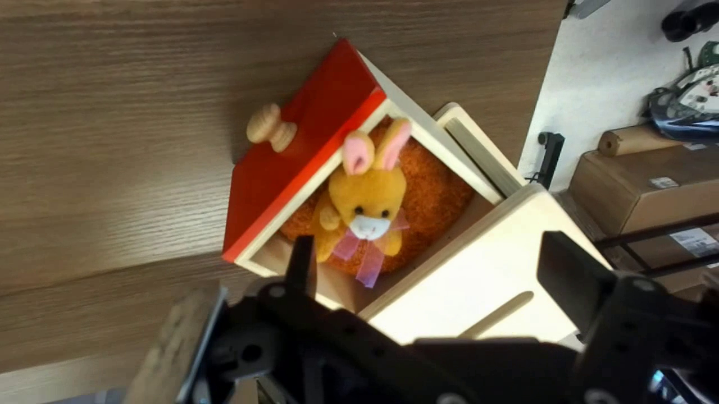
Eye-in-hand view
Where in the image can you see a small yellow-orange plush bunny?
=> (x=367, y=194)
Can you see whether the spot at pixel (x=505, y=130) or the spot at pixel (x=368, y=293) is farther from the camera?
=> the spot at pixel (x=505, y=130)
Measure how far the spot at pixel (x=268, y=60) and the spot at pixel (x=468, y=131) are from each other. Report lengths in cm.
=> 14.4 centimetres
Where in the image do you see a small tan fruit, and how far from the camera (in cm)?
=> I'd need a view that shows the small tan fruit, and this one doesn't.
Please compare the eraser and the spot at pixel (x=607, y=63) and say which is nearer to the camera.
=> The camera can't see the eraser from here.
